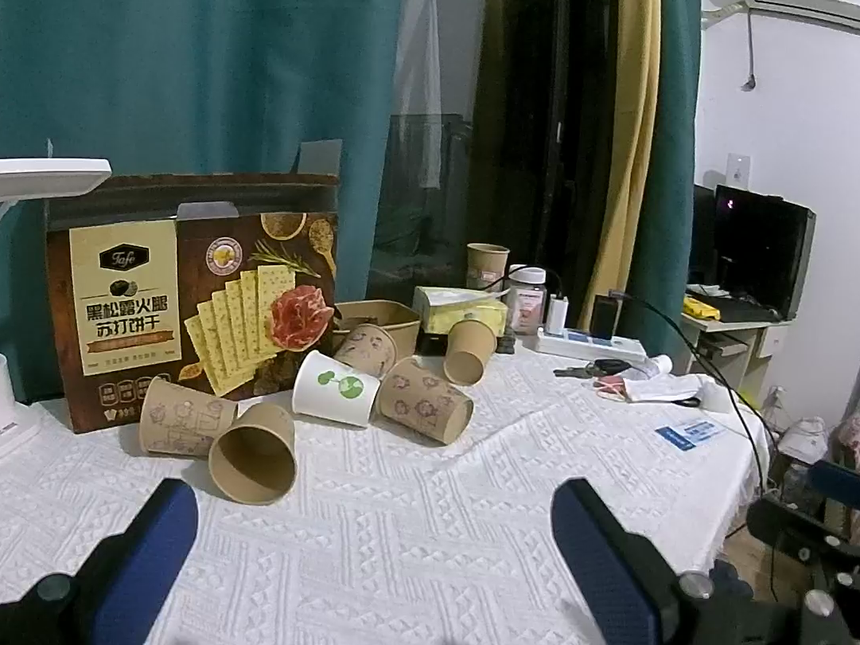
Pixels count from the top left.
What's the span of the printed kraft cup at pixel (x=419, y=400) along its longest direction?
9.9 centimetres.
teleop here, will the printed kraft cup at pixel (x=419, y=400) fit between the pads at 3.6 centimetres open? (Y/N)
N.
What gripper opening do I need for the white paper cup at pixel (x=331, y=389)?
8.4 centimetres.
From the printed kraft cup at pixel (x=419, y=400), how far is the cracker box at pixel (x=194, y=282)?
26.3 centimetres.
